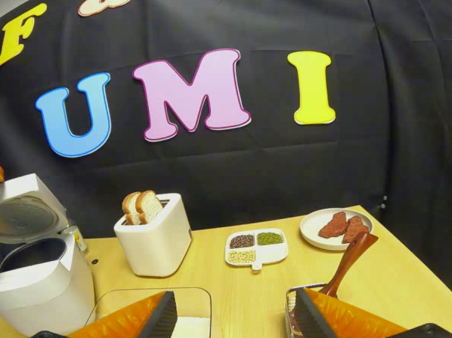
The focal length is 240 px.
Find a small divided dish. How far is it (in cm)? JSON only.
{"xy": [256, 247], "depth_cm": 60.1}
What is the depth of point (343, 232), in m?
0.597
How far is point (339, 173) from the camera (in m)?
0.860
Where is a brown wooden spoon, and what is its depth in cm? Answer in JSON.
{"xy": [348, 261], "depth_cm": 29.1}
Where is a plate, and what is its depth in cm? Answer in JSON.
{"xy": [313, 225], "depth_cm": 66.3}
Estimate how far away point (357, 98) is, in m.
0.772
